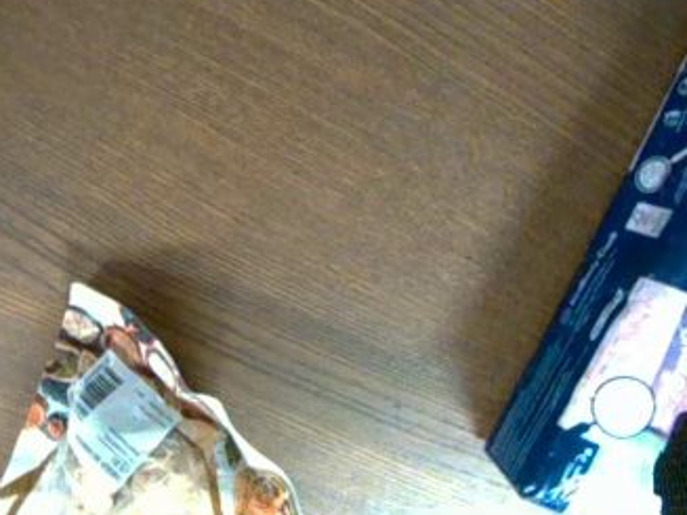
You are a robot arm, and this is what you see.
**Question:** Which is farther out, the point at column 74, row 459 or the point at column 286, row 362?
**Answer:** point at column 286, row 362

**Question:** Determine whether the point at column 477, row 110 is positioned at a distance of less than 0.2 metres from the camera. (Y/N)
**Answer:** N.

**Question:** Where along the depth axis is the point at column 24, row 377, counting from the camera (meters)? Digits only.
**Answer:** 0.307

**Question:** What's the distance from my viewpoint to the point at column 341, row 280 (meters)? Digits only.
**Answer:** 0.326

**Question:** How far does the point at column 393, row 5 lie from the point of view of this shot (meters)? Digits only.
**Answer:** 0.306

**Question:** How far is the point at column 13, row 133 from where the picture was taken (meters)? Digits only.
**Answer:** 0.286

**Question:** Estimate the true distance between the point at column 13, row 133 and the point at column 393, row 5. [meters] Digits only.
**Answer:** 0.178

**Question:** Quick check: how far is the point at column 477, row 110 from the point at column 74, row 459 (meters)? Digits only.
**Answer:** 0.235

